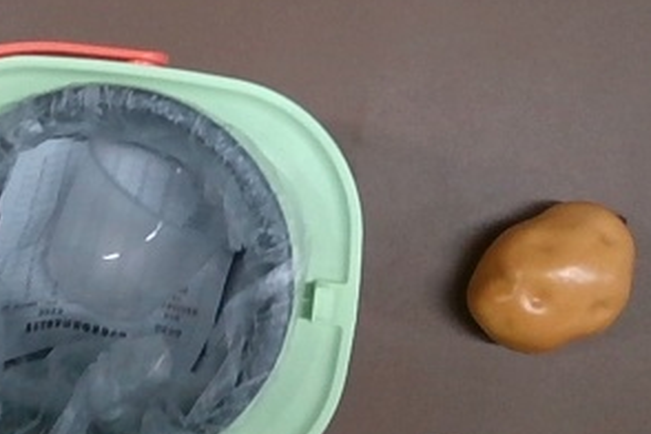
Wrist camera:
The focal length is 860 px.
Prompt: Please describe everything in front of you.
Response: On a plain brownish-grey surface, a shiny yellow-brown potato lies on the right. On the left, partly out of view, is a light green container with a rounded rim and a thin plastic liner, with what looks like printed paper and clear plastic inside. A reddish-orange piece shows along its upper edge.

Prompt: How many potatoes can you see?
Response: I can see one potato.

Prompt: Quick one: depth of the thing @ (319,215)? Reply in plain English.
Response: Estimated at 0.307 meters.

Prompt: What's the brown potato @ (550,275)'s width? Reply in plain English.
Response: I'd put it at 0.092 meters.

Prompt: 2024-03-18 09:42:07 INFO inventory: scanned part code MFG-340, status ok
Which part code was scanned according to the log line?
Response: The scanned part code was MFG-340.

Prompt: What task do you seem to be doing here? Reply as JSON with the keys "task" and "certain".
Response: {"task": "possibly picking up the potato and putting it in the green lined container", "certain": false}

